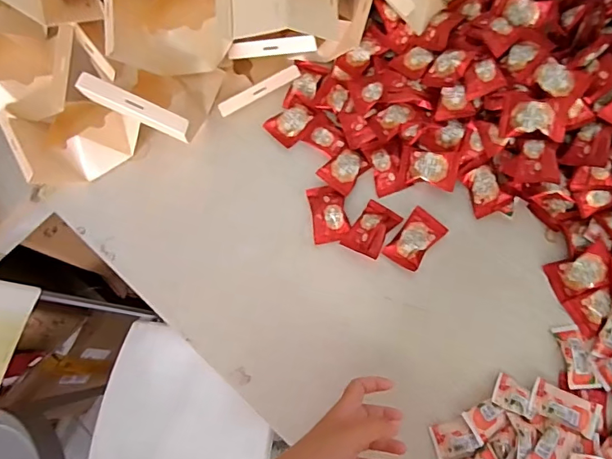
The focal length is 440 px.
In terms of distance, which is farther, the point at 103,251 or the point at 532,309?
the point at 103,251

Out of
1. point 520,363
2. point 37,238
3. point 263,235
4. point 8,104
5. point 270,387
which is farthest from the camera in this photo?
point 37,238

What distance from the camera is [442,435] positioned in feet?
1.63

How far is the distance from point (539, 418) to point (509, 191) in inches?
11.13

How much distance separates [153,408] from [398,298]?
56.0cm

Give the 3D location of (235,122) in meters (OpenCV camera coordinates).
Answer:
(-0.099, -0.156, 0.666)

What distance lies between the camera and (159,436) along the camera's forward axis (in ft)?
2.83

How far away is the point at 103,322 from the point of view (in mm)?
1152

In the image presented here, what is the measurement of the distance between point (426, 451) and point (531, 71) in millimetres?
487

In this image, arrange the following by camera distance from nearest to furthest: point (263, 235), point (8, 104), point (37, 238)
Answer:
point (263, 235) → point (8, 104) → point (37, 238)

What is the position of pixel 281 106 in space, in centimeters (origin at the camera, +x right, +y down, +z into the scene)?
(-3.3, -18.4, 67.4)

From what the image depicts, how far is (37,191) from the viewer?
0.70 m

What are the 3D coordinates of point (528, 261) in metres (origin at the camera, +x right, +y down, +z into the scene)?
(0.292, 0.042, 0.541)

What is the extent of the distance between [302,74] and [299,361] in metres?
0.41

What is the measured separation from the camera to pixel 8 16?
2.463 feet

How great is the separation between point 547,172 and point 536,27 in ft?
0.68

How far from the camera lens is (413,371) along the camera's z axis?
0.53 meters

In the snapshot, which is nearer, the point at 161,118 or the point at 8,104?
the point at 161,118

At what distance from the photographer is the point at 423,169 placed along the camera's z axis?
1.904 ft

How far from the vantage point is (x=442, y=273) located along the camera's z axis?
55.4 cm

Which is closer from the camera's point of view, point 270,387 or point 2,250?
point 270,387

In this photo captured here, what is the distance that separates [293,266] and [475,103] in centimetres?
33.1

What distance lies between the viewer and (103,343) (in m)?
1.19
